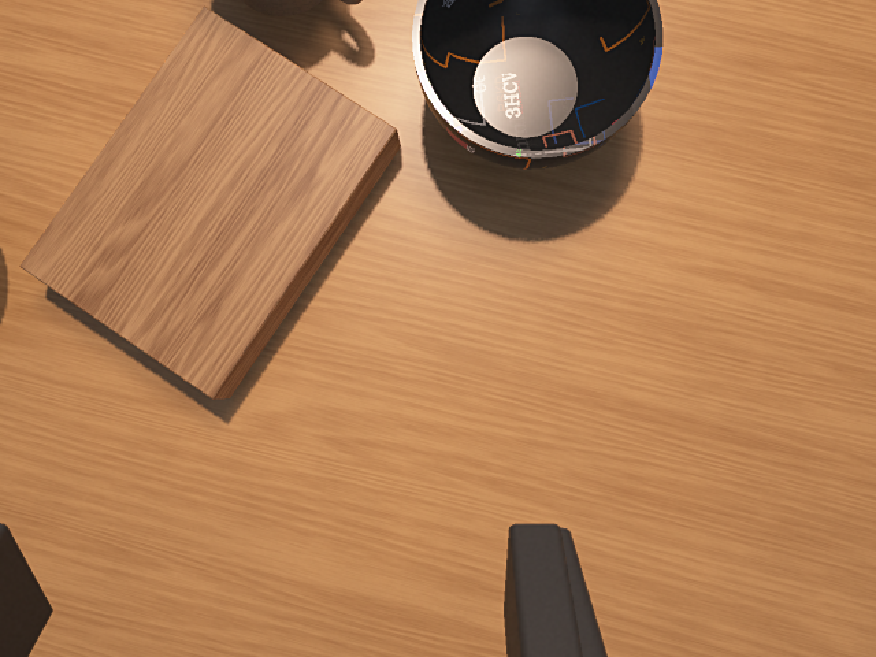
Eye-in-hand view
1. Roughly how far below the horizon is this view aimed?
85 deg
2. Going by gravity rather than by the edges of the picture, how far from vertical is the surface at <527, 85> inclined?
90 deg
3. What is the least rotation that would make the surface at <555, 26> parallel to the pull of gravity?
51 deg
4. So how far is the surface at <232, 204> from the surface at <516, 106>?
19 centimetres
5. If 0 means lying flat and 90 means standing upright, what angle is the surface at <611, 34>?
58 deg
